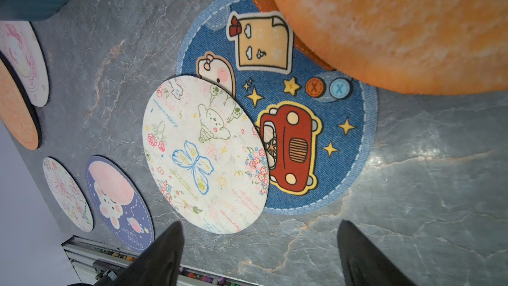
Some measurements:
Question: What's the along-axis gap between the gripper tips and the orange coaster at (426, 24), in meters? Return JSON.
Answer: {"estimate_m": 0.05}

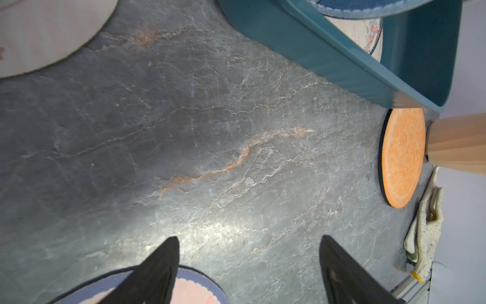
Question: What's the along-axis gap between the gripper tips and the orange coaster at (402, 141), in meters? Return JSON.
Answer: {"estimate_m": 0.24}

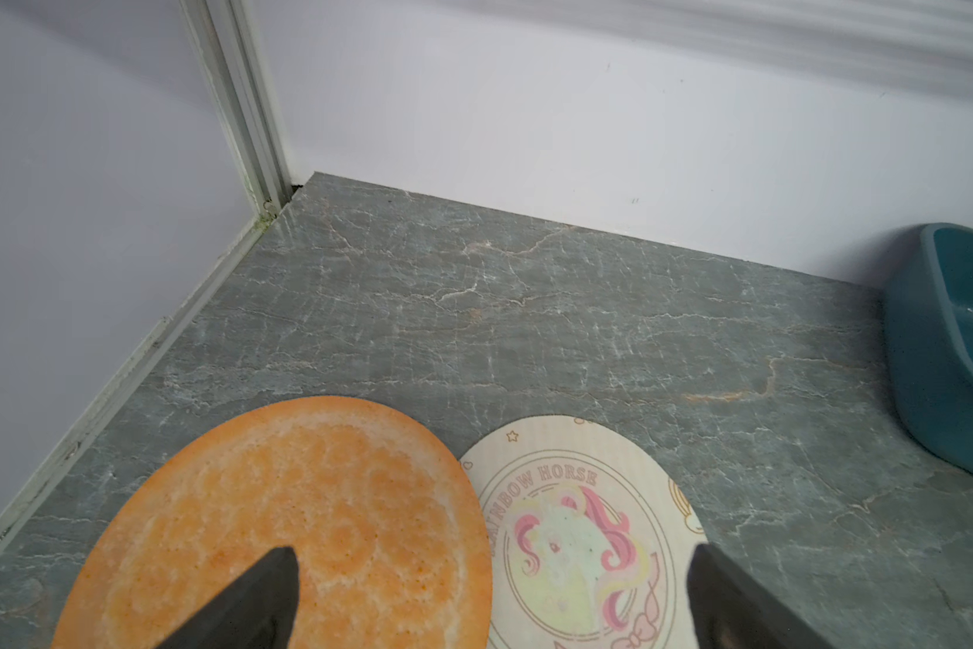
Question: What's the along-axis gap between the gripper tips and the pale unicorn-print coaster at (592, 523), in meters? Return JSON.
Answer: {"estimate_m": 0.12}

